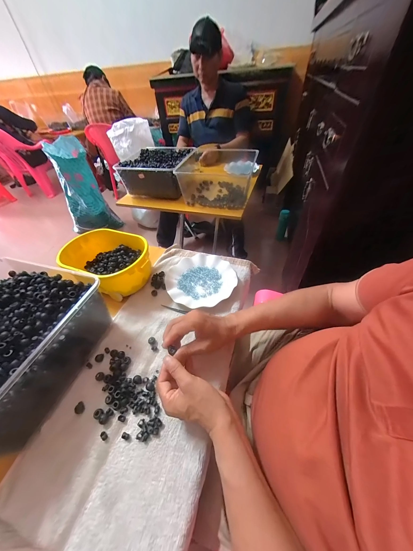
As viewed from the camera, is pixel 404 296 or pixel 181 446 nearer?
pixel 404 296

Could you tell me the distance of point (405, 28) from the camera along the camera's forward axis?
0.994 feet

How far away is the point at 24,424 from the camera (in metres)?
0.308

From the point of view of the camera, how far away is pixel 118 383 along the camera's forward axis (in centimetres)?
37.5

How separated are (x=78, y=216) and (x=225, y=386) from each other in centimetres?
166.9

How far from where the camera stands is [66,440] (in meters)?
0.334

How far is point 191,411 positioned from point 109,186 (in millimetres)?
2439

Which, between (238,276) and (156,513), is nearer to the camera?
(156,513)

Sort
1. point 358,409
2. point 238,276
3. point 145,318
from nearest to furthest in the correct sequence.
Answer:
point 358,409 < point 145,318 < point 238,276

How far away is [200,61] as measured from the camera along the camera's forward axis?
3.384 feet

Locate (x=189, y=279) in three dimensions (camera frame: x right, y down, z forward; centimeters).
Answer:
(-4.8, 1.1, 54.8)

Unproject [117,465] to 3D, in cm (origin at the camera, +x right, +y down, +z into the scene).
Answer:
(-13.8, 29.4, 30.9)

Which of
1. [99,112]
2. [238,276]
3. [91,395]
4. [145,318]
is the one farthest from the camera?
[99,112]

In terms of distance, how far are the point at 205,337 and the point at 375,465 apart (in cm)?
23.7

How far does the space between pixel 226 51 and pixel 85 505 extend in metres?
1.952

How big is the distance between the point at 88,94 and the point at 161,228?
4.146ft

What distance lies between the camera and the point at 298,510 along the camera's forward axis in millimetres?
231

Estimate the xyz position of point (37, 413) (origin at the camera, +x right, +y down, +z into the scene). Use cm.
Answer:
(-27.5, 22.6, 32.5)

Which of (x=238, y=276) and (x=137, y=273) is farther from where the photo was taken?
(x=238, y=276)

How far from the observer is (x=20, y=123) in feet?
6.275

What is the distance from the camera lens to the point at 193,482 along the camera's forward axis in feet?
0.951

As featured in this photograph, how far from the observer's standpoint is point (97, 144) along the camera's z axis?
67.93 inches

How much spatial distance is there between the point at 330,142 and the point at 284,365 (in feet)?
1.968
